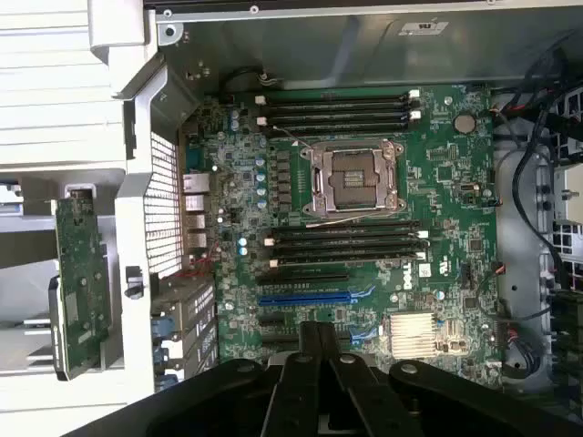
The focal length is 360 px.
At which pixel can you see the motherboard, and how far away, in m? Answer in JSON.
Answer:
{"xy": [438, 228], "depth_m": 0.358}

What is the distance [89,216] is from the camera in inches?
13.19

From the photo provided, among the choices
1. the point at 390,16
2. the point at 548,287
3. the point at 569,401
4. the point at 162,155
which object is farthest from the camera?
the point at 548,287

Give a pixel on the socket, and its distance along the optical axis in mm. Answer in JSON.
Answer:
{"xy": [354, 177], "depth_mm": 353}

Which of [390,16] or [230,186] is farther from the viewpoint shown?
[230,186]

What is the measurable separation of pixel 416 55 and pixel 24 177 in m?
0.375

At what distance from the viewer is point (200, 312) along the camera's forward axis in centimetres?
29.9

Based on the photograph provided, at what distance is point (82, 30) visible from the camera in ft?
1.217

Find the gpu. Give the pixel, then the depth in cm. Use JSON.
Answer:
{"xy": [83, 283], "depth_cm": 32.0}

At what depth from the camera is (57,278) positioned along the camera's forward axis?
1.003 feet

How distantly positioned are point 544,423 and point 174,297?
226 millimetres

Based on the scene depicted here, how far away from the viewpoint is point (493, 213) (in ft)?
1.179

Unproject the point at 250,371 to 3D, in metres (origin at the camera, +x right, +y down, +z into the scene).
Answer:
(-0.012, 0.044, 0.105)

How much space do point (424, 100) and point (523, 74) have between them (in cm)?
9.4

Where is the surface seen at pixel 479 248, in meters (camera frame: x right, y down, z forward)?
(0.189, 0.027, 0.360)

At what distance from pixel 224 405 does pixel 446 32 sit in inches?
10.88

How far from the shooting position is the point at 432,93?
355mm

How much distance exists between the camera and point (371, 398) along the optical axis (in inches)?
3.47

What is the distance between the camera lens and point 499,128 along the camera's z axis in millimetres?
361

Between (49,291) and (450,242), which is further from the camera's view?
(450,242)
